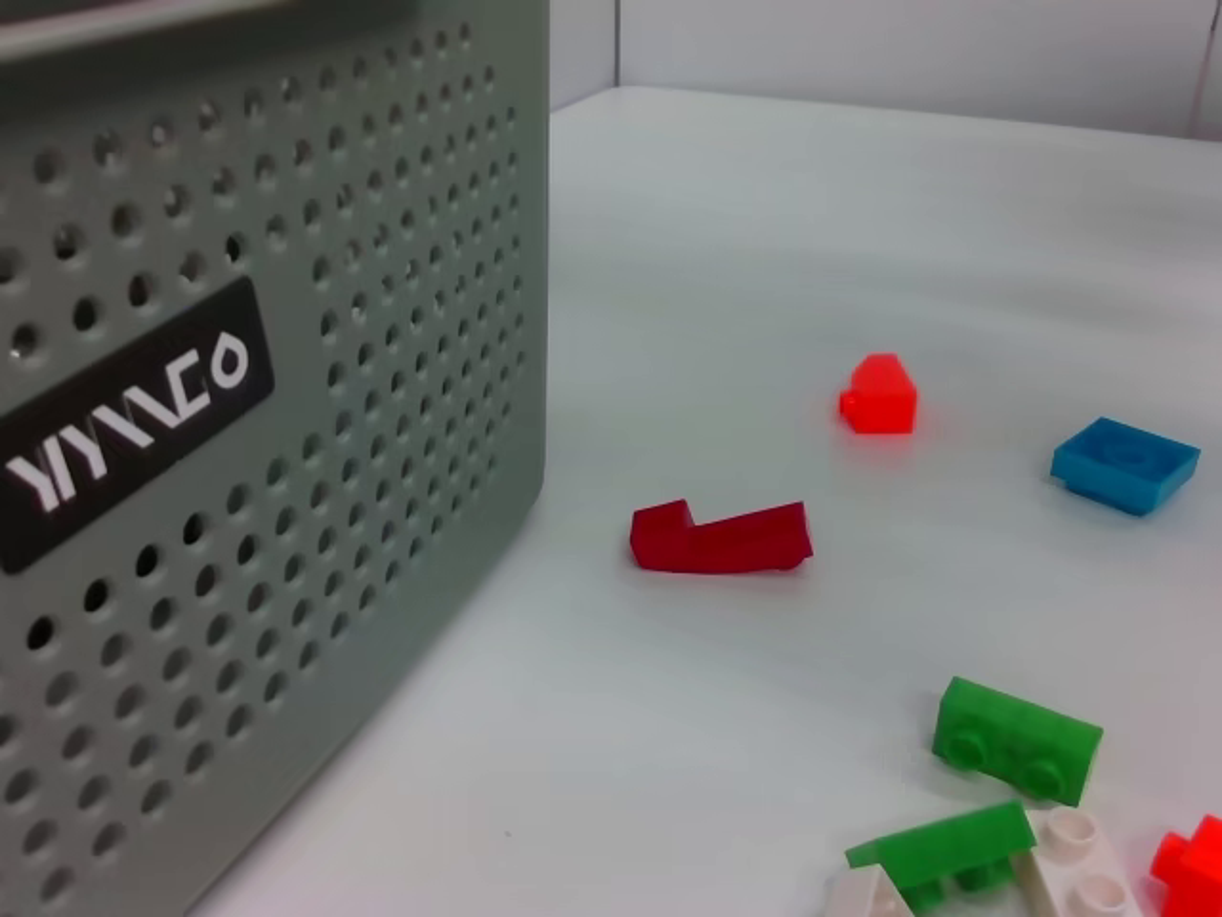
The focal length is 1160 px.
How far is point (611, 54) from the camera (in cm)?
85.2
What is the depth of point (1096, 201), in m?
0.61
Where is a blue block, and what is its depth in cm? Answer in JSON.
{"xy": [1121, 467], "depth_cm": 34.6}
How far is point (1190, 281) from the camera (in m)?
0.51
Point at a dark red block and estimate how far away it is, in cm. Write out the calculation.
Location: (770, 539)
Endpoints: (630, 536), (808, 539)
Apparent size = sqrt((808 - 630)^2 + (539 - 536)^2) = 178 px
Actual size: about 4.8 cm
Distance from the camera = focal length * actual size / apparent size = 1160 * 4.8 / 178 = 31.3 cm
